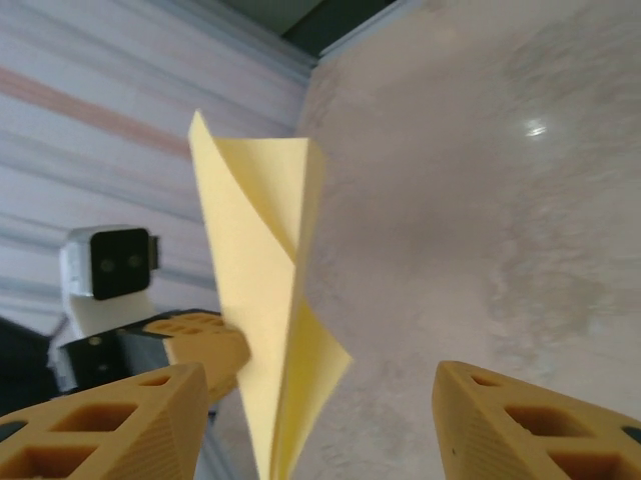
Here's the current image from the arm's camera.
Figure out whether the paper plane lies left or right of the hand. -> left
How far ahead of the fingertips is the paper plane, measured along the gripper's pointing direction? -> 92 millimetres
